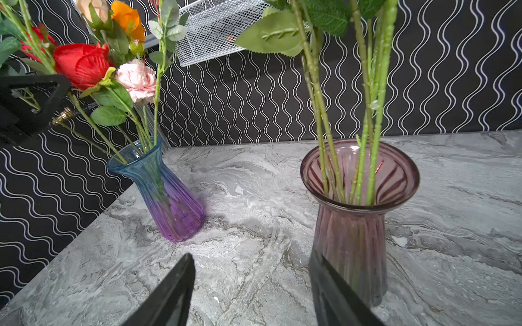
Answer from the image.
How should I move — left/right, up/down — so the gripper aims at the pale pink flower located at (134, 75) (cm)? 19.3 centimeters left and 6.6 centimeters up
With 14 centimeters more along my pointing direction, would I still be short of the purple-brown ribbed vase located at (176, 211)? Reply YES or NO. YES
The purple-brown ribbed vase located at (176, 211), left or right of the fingertips, and how much (cm)? 15.9 centimeters left
Along the direction of approach, how far does the pale pink flower located at (134, 75) lie ahead of the tips (cm)? 27.6 centimeters
